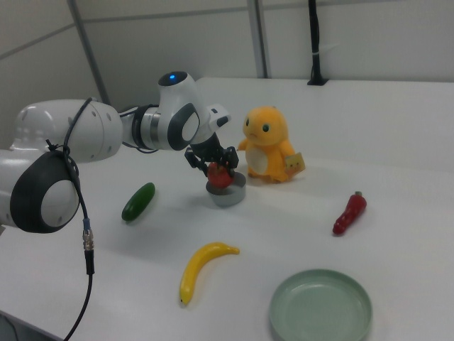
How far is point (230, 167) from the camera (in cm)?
115.9
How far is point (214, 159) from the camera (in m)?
1.135
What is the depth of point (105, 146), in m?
0.731
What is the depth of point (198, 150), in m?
1.092
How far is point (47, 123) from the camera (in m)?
0.644
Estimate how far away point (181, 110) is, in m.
0.942
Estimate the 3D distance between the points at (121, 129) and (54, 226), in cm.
22.3
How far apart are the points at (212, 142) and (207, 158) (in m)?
0.079
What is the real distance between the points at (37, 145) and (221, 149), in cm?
55.9
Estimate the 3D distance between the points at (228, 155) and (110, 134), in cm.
43.4
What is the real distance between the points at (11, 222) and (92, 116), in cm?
20.9
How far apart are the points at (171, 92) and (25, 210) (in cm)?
45.4
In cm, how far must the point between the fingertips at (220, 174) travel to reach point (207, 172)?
3.7
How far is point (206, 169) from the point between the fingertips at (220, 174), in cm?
4.2
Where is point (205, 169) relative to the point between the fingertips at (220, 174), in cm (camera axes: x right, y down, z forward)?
-4.2, -1.4, -0.8
